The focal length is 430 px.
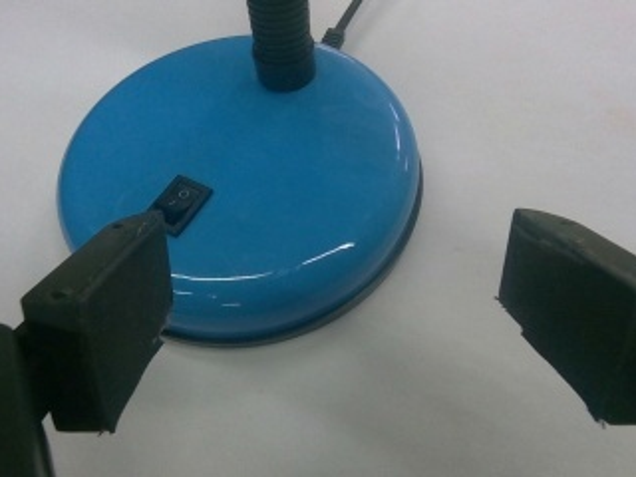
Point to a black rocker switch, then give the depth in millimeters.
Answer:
(183, 201), 144 millimeters

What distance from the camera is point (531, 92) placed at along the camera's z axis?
8.00 inches

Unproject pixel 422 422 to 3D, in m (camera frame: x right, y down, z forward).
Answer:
(0.031, 0.055, 0.131)

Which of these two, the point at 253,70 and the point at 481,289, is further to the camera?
the point at 253,70

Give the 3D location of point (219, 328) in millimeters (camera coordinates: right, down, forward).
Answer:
(-31, 29, 137)

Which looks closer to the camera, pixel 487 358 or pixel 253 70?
pixel 487 358

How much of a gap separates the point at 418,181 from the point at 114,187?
11.0cm

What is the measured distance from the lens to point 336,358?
0.465 ft

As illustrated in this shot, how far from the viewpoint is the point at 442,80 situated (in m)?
0.21

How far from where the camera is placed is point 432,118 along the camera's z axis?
0.20 metres

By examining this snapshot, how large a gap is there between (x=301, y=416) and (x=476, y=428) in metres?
0.05

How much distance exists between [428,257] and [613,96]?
0.414 feet

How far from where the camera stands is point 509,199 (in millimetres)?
172

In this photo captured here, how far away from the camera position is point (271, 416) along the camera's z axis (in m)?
0.13

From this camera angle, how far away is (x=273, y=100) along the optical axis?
17.0cm

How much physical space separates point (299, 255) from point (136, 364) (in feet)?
0.22

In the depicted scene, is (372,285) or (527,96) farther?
(527,96)

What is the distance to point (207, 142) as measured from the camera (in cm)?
16.0
